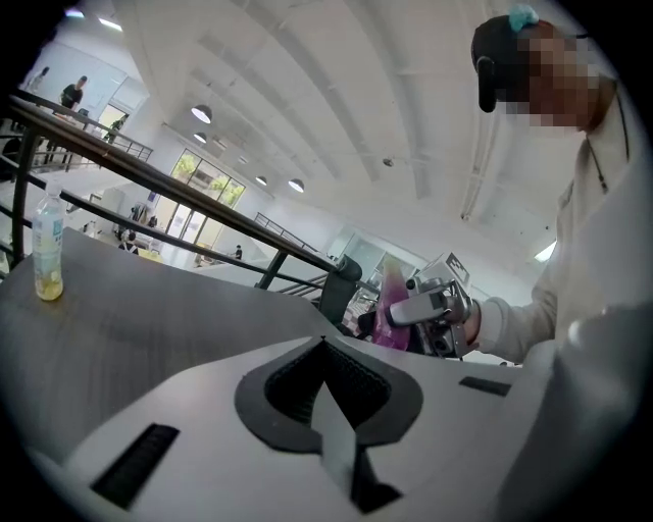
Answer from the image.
Let me know the depth of the point at [248, 349]. Use m.
Answer: 0.36
Work out how far the point at [230, 241] is from the camera's viewpoint. Use m.
Answer: 6.26
How much distance lies between the point at [248, 349] and the eggplant at pixel [390, 305], point to point, in m?
Answer: 0.39
